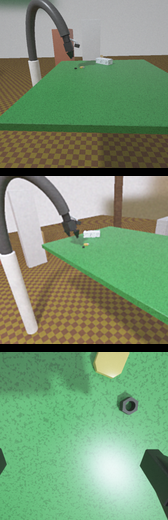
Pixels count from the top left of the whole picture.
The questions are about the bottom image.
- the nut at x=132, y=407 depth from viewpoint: 14 centimetres
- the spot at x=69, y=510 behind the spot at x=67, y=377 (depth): 5 centimetres
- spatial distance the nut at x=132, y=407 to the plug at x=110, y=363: 5 centimetres
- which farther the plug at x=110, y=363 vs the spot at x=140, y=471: The spot at x=140, y=471
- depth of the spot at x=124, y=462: 17 centimetres
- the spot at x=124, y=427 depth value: 15 centimetres
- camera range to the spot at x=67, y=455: 15 centimetres
